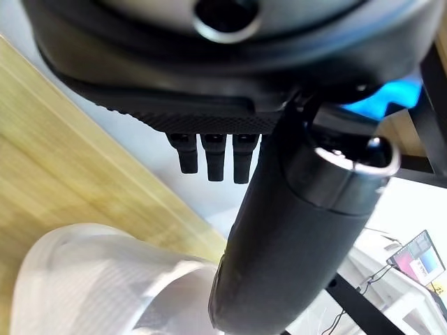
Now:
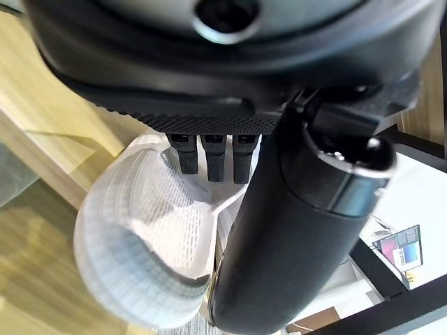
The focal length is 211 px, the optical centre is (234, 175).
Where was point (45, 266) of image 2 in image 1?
out of view
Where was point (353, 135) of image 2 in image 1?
on the gripper
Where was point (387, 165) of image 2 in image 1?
on the gripper
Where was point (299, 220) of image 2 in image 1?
on the gripper
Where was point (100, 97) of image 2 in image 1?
on the gripper
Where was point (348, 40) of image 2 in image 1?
on the gripper
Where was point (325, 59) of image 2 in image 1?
on the gripper
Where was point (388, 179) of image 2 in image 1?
on the gripper
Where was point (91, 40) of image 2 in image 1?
on the gripper
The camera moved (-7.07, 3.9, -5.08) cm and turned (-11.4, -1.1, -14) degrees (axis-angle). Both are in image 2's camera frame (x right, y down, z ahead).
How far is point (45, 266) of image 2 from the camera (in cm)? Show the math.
Same point in image 1: out of view, so can't triangulate
Estimated depth: about 23.7 cm
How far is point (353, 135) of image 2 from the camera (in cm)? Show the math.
Same point in image 1: it moves with the camera, so can't triangulate
Estimated depth: about 5.5 cm
